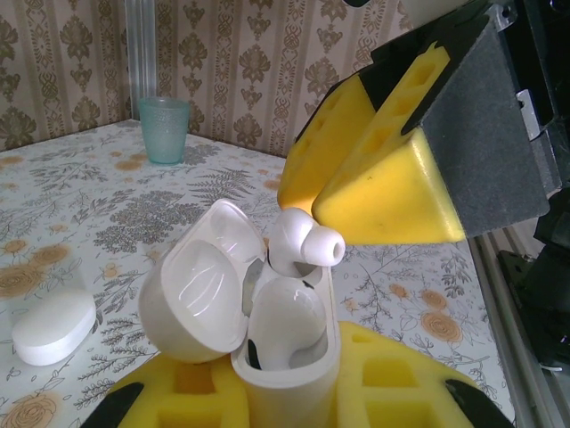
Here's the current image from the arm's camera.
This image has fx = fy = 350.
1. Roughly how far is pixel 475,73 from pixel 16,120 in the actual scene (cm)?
around 68.3 cm
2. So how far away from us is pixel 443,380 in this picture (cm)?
around 6.2 cm
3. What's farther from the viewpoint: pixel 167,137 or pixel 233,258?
pixel 167,137
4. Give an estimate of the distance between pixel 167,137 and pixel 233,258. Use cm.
around 51.2 cm
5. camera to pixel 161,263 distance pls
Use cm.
around 6.1 cm
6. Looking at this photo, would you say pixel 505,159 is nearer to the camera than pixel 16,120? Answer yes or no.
yes
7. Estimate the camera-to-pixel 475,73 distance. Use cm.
around 8.7 cm
